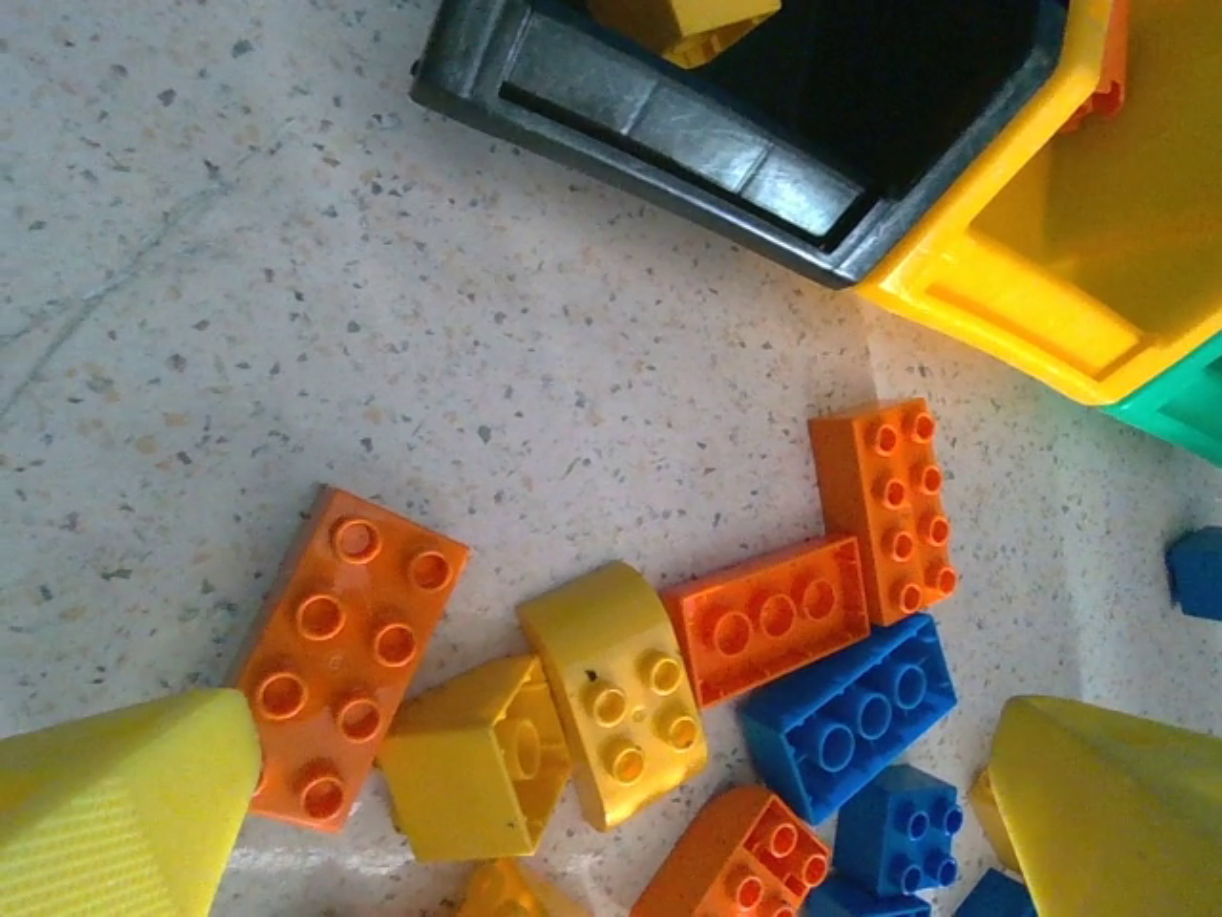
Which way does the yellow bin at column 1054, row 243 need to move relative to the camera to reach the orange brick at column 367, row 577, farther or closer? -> closer
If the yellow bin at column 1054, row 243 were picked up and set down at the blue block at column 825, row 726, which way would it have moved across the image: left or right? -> left
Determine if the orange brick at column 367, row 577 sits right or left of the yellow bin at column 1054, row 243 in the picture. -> left
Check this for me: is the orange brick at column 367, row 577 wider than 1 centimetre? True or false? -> true
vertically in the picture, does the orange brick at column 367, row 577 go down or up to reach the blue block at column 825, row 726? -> down
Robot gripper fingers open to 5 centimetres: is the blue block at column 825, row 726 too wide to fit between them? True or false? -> false
